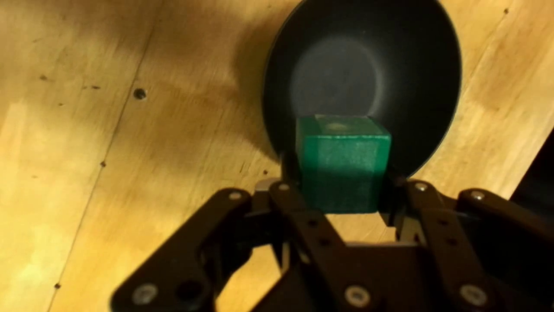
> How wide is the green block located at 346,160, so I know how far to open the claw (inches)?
Somewhere near 1.6 inches.
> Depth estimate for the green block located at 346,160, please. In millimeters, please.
Depth: 142 millimeters.
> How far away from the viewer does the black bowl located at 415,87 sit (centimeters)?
The black bowl located at 415,87 sits about 30.0 centimeters away.
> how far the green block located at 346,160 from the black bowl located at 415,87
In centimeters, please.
Close to 19.9 centimeters.
